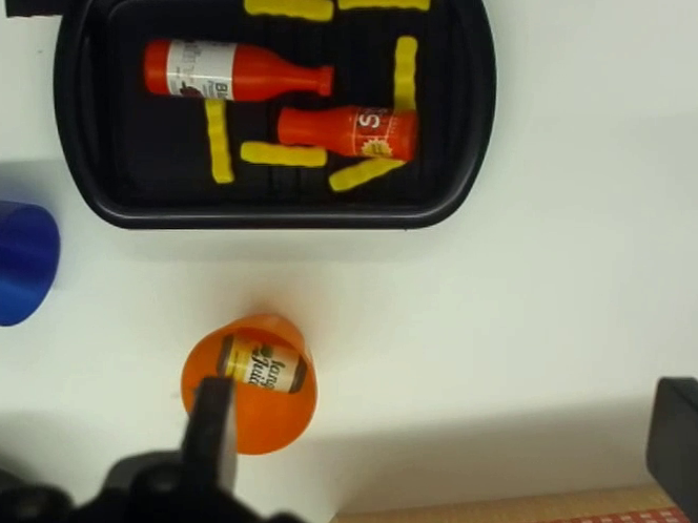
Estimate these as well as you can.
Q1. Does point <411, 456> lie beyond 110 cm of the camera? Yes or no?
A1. no

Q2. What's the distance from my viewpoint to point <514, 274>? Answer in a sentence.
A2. The range from the camera to point <514, 274> is 49.0 cm.

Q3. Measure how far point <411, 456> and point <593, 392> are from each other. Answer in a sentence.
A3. In the real scene, point <411, 456> and point <593, 392> are separated by 12.4 cm, point to point.

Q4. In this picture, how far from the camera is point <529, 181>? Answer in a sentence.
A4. The estimated depth of point <529, 181> from the camera is 47.9 cm.

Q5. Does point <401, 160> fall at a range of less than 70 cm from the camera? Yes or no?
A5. yes

